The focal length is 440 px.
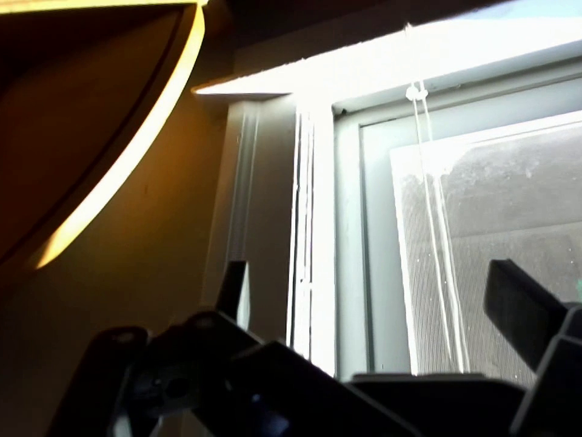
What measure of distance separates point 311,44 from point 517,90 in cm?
20.8

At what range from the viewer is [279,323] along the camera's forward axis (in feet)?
1.156

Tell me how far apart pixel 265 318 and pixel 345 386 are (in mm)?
278

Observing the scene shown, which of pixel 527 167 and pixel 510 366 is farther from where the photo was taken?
pixel 527 167

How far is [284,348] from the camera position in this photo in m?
0.097

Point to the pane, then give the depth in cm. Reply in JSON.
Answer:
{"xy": [562, 237], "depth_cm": 36.8}

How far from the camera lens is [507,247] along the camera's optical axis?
0.378m

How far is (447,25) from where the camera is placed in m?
0.406

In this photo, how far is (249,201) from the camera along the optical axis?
1.389ft

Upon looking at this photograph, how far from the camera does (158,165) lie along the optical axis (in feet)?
1.616

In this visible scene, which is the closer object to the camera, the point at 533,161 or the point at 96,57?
the point at 533,161

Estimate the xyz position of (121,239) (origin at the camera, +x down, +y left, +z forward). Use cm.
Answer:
(2.2, 17.5, 45.7)

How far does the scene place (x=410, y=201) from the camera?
1.392 feet

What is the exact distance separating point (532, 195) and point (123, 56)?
1.432 ft

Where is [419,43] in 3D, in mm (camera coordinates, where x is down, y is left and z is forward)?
(-165, -122, 423)

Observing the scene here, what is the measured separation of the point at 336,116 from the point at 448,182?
0.149 m

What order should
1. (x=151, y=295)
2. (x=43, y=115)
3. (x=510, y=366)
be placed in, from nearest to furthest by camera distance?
(x=510, y=366) → (x=151, y=295) → (x=43, y=115)

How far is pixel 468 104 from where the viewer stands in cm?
45.6
